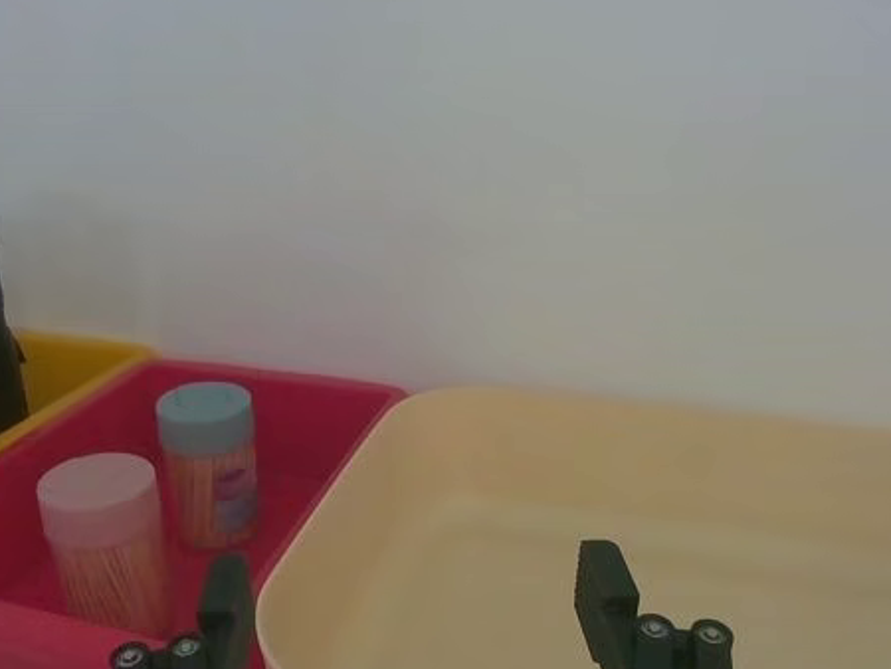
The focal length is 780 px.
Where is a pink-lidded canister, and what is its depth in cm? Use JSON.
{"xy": [99, 499], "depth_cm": 31.9}
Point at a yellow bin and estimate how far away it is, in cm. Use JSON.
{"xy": [64, 367], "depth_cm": 52.6}
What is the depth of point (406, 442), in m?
0.42
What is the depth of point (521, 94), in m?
0.39
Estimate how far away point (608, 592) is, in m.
0.16
